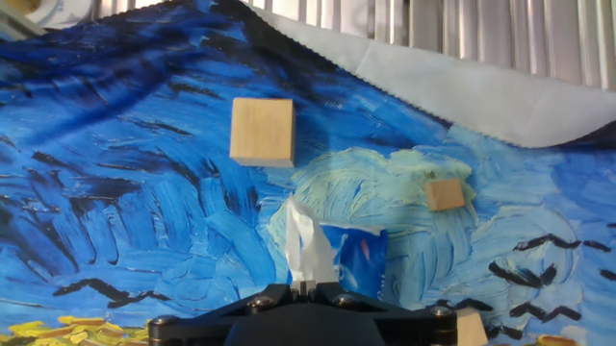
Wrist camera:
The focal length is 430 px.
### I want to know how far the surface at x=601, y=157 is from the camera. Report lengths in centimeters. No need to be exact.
47 centimeters or so.

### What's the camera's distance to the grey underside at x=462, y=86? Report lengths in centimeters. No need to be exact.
Roughly 47 centimeters.

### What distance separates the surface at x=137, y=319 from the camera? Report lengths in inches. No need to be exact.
Somewhere near 18 inches.

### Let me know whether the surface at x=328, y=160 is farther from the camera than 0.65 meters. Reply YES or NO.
NO

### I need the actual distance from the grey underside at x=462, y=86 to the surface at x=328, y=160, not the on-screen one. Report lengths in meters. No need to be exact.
Around 0.16 meters, point to point.

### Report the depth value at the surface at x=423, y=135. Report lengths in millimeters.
About 471 millimeters.

